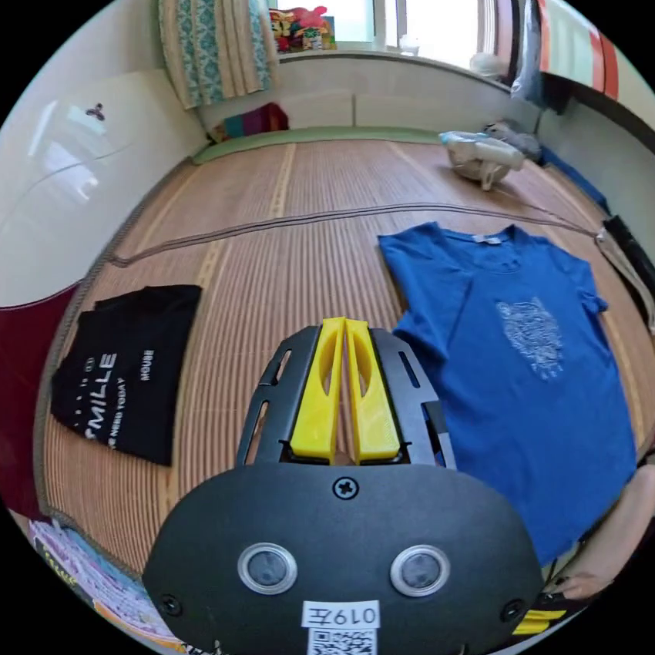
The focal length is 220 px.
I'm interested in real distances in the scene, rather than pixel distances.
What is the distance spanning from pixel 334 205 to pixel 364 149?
2.261ft

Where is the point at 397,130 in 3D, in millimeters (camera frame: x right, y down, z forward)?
(547, -1593, 1257)

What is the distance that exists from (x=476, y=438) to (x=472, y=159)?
3.273ft

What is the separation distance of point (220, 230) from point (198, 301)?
0.840 feet

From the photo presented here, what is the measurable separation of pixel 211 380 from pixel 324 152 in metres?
1.088

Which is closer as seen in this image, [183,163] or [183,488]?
[183,488]

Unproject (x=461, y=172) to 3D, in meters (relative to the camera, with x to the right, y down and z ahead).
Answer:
(0.615, -0.713, 0.726)

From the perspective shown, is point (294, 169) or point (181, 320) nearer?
point (181, 320)

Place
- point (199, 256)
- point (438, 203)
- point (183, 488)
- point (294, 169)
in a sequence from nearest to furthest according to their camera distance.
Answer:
point (183, 488)
point (199, 256)
point (438, 203)
point (294, 169)

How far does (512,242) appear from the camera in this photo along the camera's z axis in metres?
0.472

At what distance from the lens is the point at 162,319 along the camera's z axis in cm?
36.1

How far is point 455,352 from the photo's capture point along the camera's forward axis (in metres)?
0.310

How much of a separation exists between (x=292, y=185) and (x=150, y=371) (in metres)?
0.688

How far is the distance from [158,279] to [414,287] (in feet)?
1.969

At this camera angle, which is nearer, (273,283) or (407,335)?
(407,335)

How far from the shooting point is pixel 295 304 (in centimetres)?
38.5

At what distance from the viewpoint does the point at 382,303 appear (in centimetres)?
37.6

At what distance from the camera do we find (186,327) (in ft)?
1.163

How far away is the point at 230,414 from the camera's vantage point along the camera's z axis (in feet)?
0.957

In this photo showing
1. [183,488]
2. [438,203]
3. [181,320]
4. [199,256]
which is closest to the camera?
[183,488]

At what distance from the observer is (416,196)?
0.603 metres

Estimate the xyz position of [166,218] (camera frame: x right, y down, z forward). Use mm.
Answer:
(-594, -389, 603)

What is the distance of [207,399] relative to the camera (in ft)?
1.000
